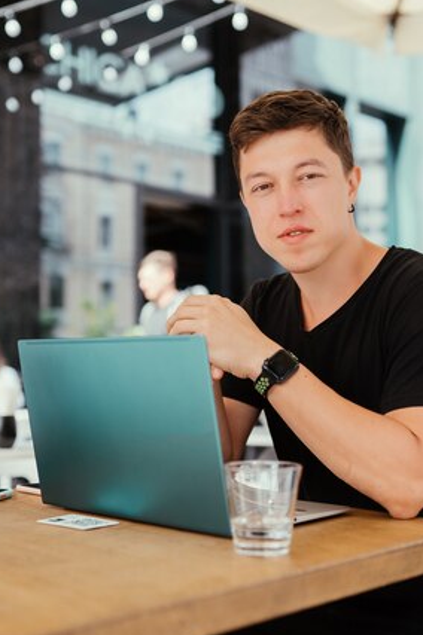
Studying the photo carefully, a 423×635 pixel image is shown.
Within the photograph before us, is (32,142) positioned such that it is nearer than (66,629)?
No

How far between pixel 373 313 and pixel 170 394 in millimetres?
466

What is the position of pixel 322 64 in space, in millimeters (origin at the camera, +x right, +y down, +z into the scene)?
(1049, -2392, 8678)

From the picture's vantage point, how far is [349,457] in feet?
3.85

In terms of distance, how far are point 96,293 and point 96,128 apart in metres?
1.40

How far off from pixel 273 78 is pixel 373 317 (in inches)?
298

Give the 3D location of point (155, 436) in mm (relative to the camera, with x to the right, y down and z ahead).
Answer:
(-69, 147, 1114)

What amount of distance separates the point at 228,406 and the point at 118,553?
64cm

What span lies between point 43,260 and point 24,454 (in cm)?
456

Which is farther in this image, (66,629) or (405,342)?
(405,342)

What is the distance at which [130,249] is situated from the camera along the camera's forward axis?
25.5 feet

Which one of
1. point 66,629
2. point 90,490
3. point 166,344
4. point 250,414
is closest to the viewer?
point 66,629

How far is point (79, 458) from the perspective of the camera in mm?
1271

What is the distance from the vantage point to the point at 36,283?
23.9 ft

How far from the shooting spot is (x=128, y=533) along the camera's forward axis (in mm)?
1153

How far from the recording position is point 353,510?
129 cm

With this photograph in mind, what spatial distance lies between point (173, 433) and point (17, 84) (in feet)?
21.9

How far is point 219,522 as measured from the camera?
1087 mm

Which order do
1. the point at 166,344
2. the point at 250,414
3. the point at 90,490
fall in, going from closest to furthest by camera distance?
the point at 166,344
the point at 90,490
the point at 250,414

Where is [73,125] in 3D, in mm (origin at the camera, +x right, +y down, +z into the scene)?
(-1141, -1589, 7591)

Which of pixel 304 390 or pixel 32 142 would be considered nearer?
pixel 304 390

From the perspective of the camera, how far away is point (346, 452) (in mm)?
1174

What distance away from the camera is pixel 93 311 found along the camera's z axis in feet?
24.6
